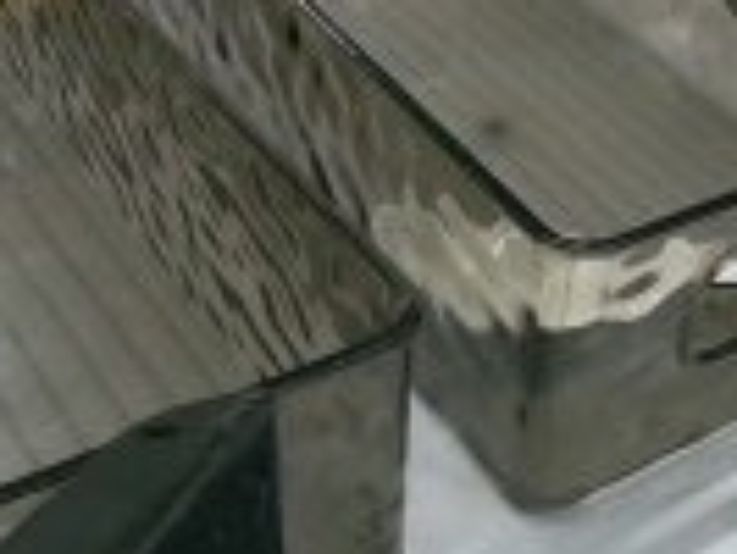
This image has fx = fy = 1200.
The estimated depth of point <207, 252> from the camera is 28.0 cm.
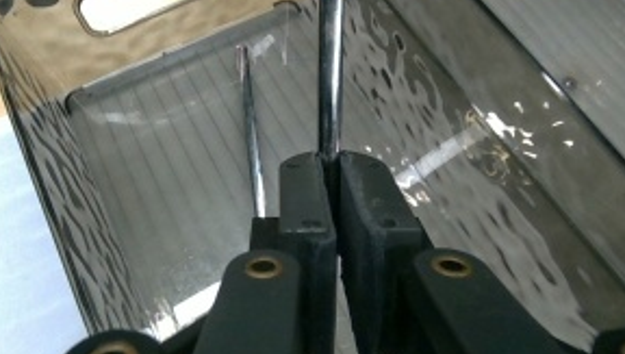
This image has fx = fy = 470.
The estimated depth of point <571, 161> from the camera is 19.1 cm.
